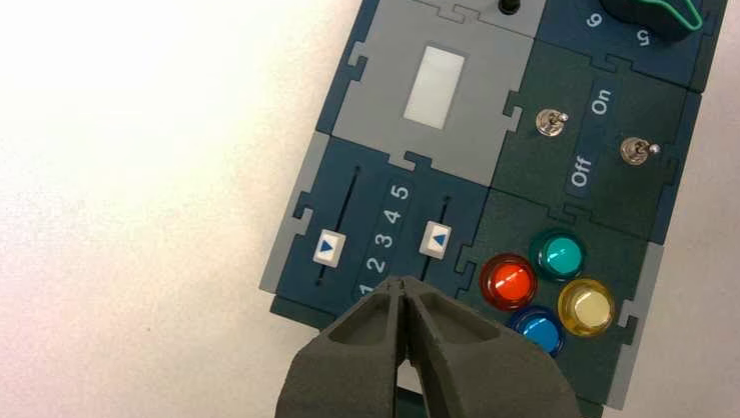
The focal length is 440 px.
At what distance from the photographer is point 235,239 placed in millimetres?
341

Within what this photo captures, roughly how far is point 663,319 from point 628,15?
226mm

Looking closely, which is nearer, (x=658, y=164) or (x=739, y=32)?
(x=658, y=164)

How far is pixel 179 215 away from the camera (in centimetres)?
34.3

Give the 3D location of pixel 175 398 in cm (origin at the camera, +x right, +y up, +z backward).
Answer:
(-14.7, -14.4, -32.5)

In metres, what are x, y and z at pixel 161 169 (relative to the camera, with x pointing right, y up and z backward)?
(-0.165, 0.031, -0.345)

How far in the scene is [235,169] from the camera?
1.135 feet

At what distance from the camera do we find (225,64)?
1.147 feet

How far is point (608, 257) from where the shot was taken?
0.255 metres

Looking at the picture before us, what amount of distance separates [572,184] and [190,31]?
30.9 centimetres

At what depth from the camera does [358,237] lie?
0.256m

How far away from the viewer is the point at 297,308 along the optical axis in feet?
0.821

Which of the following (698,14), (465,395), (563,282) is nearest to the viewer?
(465,395)

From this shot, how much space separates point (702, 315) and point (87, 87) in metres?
0.518

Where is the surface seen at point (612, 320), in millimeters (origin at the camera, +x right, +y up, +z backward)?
(142, -66, -250)

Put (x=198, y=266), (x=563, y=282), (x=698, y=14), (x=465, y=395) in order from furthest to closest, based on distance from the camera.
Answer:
(x=198, y=266), (x=698, y=14), (x=563, y=282), (x=465, y=395)

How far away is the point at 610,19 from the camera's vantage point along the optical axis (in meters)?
0.274

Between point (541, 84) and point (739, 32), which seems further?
point (739, 32)

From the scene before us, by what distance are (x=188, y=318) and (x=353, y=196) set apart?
0.176m

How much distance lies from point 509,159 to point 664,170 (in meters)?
0.096

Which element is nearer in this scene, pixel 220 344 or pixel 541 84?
pixel 541 84

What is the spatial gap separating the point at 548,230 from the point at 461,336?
18.7 centimetres

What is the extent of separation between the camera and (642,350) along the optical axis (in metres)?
0.328
